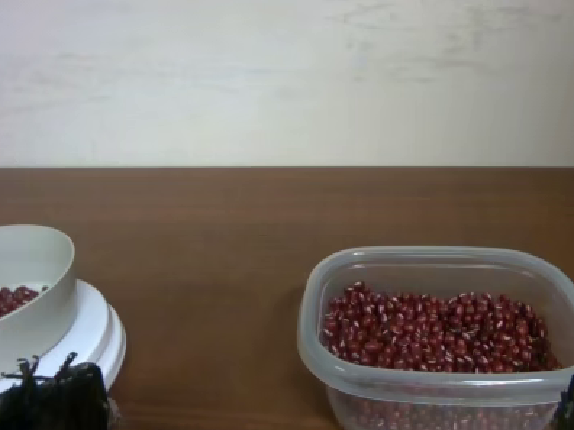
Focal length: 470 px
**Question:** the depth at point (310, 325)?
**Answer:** Point (310, 325) sits about 25.4 centimetres away.

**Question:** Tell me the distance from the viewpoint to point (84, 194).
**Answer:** 59.7 centimetres or so.

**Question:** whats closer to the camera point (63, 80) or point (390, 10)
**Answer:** Point (390, 10) is nearer.

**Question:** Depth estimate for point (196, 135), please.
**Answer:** It's about 63.5 centimetres away.

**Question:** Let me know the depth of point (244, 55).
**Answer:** That's 57.8 centimetres.

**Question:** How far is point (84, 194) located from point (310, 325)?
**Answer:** Straight line: 43.6 centimetres.

